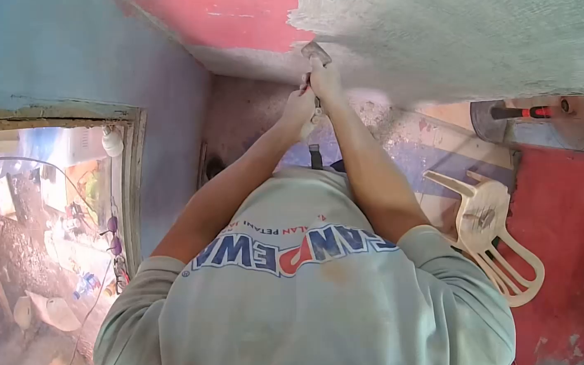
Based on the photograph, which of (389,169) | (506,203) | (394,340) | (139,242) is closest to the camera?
(394,340)

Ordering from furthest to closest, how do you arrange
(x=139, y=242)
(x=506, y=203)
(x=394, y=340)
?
1. (x=506, y=203)
2. (x=139, y=242)
3. (x=394, y=340)

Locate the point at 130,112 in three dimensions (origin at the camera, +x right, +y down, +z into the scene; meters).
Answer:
(-0.467, -0.194, 0.601)

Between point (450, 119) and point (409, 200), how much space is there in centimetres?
128.3

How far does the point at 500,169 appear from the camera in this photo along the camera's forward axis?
146.5 cm

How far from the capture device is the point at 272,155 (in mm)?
458

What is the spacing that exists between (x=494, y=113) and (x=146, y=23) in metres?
1.818

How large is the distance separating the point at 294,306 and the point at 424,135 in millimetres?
1458

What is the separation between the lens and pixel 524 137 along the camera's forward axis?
1.136 m

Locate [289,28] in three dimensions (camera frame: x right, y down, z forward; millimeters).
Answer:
(-10, -374, 539)

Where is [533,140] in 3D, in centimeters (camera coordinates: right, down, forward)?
(161.8, -25.7, 110.3)

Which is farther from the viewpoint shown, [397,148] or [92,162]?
[397,148]

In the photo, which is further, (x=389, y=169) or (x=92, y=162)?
(x=92, y=162)

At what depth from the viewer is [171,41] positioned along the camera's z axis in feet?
2.151

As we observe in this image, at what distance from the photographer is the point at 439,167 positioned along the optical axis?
1.419 m

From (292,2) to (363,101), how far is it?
1010mm

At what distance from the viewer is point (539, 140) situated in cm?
104.9

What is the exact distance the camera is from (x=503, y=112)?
1.151 meters

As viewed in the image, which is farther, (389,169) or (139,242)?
(139,242)

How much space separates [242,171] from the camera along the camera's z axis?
0.418 metres

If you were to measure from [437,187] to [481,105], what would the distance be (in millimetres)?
634

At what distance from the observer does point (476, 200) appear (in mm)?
1003

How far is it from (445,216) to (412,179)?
0.388 m
